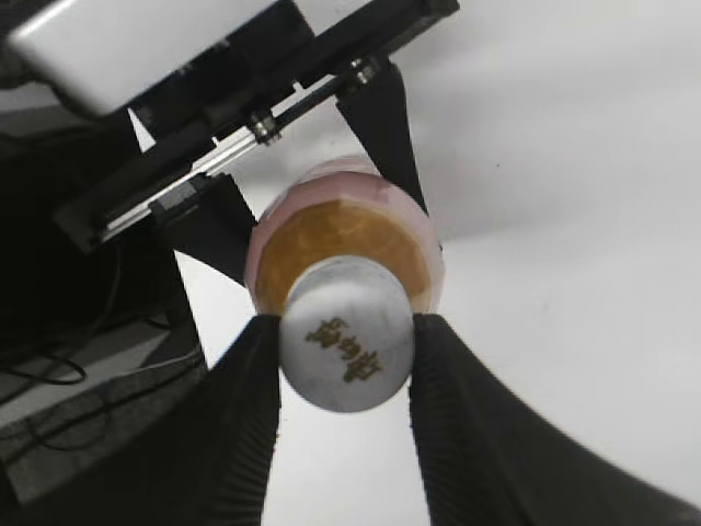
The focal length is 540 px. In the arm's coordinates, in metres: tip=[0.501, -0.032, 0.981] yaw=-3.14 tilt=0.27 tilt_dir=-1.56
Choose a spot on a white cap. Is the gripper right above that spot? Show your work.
White cap: at (347, 346)
Where the gripper would land: (348, 355)
Offset right in the image ≈ 0.000 m
Offset up in the image ≈ 0.008 m
Image right, in the arm's axes = (cos(yaw), sin(yaw)) = (cos(-3.14), sin(-3.14)) = (-1.000, -0.002)
Image up, in the arm's axes = (-sin(yaw), cos(yaw)) = (0.002, -1.000)
Move = offset right × image right + offset up × image up = 0.000 × (-1.000, -0.002) + 0.008 × (0.002, -1.000) = (0.000, -0.008) m
Target = tip + move = (0.501, -0.032) + (0.000, -0.008) = (0.501, -0.040) m
Length of the move = √(0.000² + (-0.008)²) = 0.008 m
Lined up (within 0.02 m)? 0.008 < 0.02, so yes
